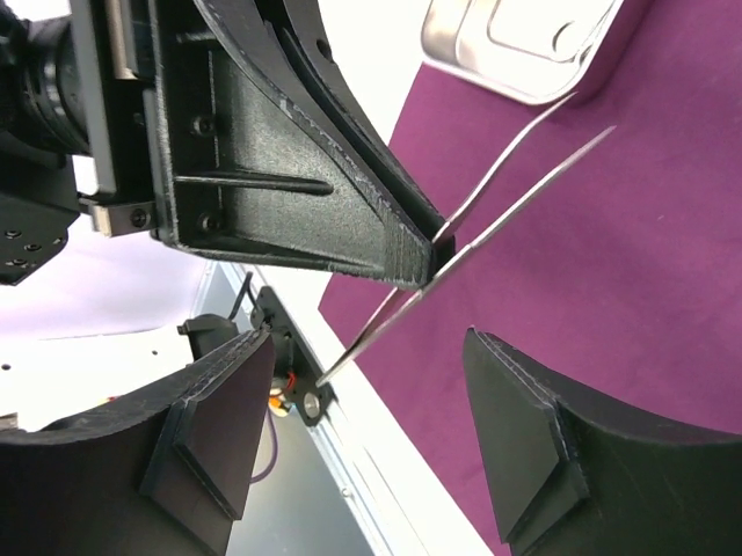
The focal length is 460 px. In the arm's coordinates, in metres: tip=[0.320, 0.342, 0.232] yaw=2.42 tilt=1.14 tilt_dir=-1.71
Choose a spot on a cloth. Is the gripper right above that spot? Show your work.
Cloth: at (611, 280)
Spot straight below the gripper: (621, 306)
Error right in the picture ≈ -0.007 m
Error up in the picture ≈ 0.017 m
Picture right, in the arm's axes = (cos(yaw), sin(yaw)) = (cos(2.42), sin(2.42)) = (-0.751, 0.661)
Picture up, in the arm's axes = (-sin(yaw), cos(yaw)) = (-0.661, -0.751)
Move = error right × picture right + error up × picture up = -0.007 × (-0.751, 0.661) + 0.017 × (-0.661, -0.751) = (-0.006, -0.017) m
New position = tip + move = (0.320, 0.342) + (-0.006, -0.017) = (0.314, 0.325) m
Distance to move = √((-0.006)² + (-0.017)²) = 0.018 m
Lined up (within 0.02 m)? 0.018 < 0.02, so yes
